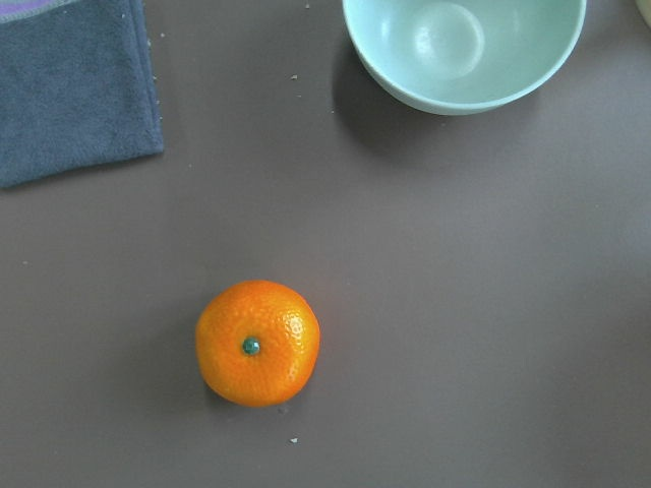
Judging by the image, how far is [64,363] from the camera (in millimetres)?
310

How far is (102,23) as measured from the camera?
0.32 metres

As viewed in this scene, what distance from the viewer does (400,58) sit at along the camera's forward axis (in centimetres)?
30.4

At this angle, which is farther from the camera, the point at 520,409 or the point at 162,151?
the point at 162,151

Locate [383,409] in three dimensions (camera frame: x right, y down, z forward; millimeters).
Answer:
(36, 106, 299)

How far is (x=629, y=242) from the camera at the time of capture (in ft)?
0.99

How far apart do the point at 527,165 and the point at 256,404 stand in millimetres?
226

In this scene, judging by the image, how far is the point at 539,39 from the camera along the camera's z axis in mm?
279

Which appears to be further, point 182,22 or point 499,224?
point 182,22

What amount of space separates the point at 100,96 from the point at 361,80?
176 millimetres

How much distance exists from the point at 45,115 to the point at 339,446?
29.2 centimetres

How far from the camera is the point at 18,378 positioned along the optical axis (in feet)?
1.02

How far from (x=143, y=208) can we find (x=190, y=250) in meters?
0.04

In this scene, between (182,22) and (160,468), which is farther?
(182,22)

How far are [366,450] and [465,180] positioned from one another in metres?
0.18

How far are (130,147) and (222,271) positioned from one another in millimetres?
102

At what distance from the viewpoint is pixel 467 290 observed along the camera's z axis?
0.30 meters

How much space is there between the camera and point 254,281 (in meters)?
0.27

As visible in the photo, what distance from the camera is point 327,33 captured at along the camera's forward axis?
0.32 meters

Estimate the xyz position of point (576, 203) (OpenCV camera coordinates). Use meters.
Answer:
(0.162, -0.025, 0.305)

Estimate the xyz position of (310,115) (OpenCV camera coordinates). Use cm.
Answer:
(-1.1, -8.6, 31.8)
